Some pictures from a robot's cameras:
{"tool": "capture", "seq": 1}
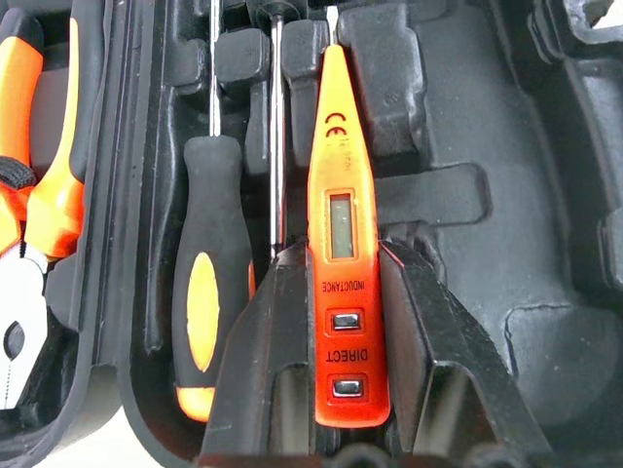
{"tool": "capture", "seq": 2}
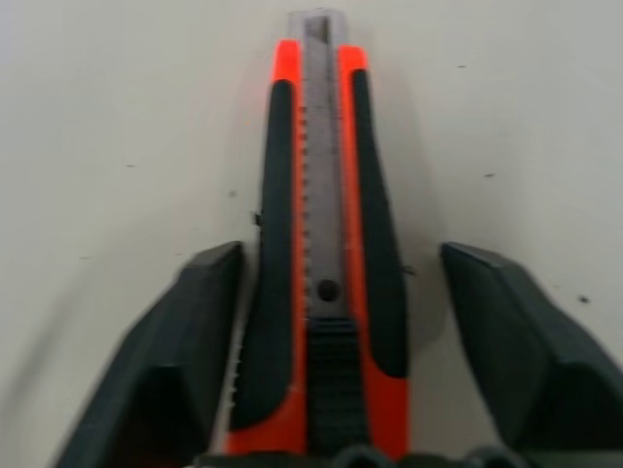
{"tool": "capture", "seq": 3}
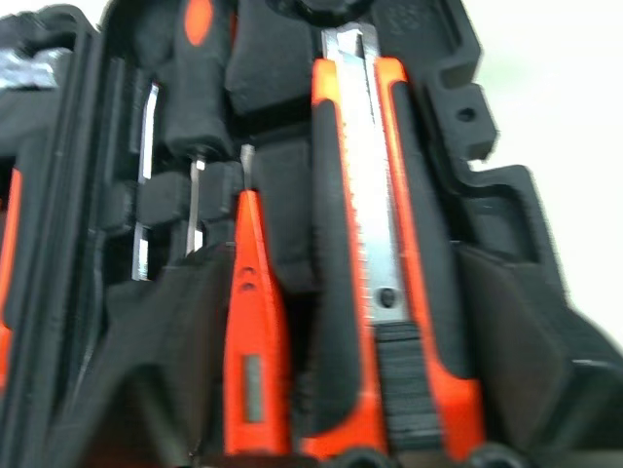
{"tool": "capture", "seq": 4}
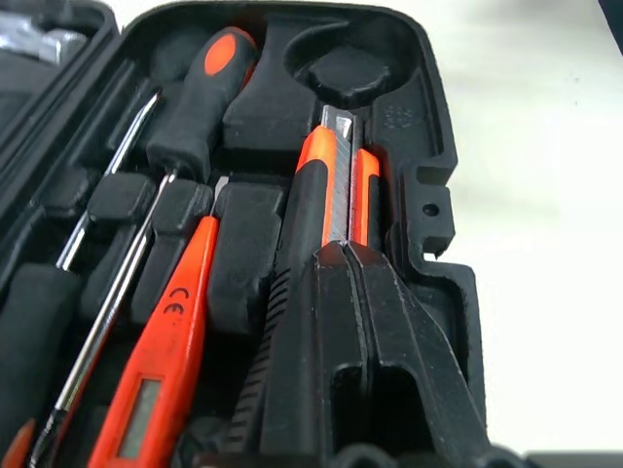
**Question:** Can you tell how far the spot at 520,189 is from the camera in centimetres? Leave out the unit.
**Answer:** 14.7

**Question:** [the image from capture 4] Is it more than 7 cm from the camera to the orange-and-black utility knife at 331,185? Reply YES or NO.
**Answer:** YES

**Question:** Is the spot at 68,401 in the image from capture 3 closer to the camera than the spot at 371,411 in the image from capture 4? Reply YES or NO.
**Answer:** NO

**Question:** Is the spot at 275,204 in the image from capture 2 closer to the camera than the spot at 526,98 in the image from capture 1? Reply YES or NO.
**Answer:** YES

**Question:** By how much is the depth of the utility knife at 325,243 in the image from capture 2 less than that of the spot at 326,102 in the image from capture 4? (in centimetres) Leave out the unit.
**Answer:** 6.4

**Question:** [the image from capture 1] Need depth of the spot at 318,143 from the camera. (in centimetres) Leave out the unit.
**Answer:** 10.1

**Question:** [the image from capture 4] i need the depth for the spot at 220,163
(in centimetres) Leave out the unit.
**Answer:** 14.2

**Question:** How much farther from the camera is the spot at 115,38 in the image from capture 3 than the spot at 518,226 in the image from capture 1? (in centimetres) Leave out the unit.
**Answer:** 5.0

